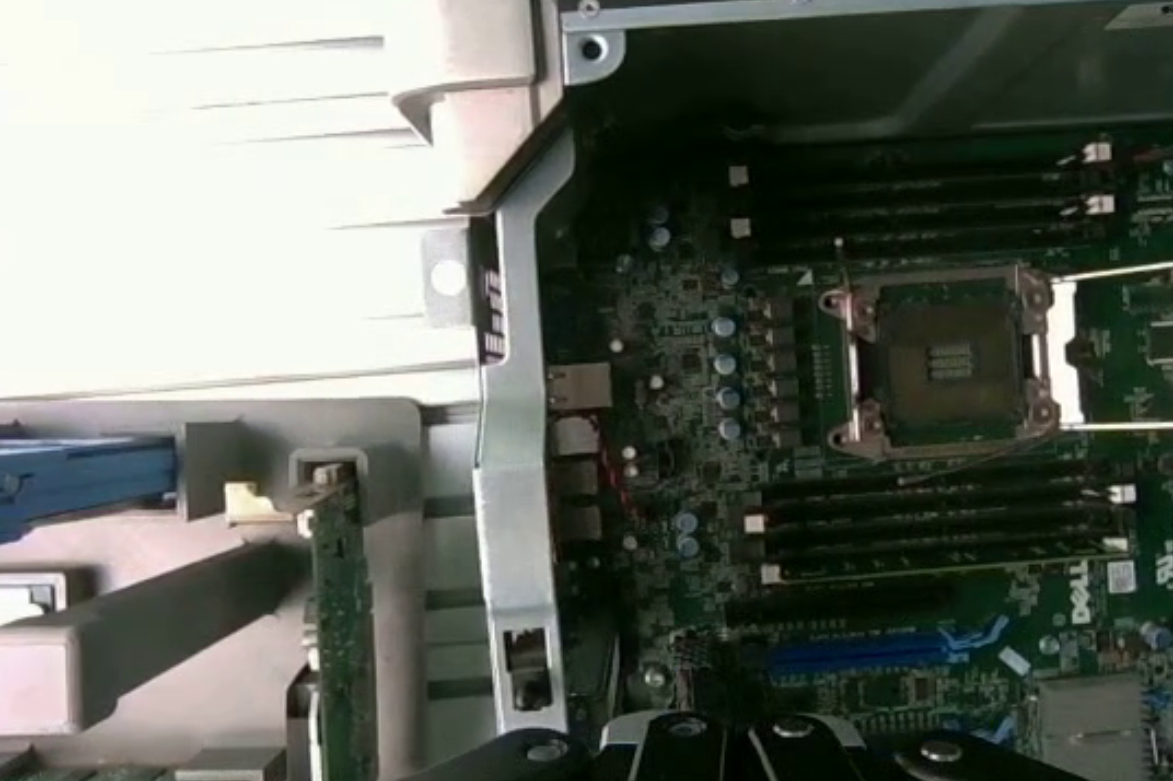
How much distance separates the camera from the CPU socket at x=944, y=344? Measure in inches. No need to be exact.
14 in.
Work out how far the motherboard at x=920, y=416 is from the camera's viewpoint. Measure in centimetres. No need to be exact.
35 cm.
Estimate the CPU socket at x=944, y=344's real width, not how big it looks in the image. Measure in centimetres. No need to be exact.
8 cm.
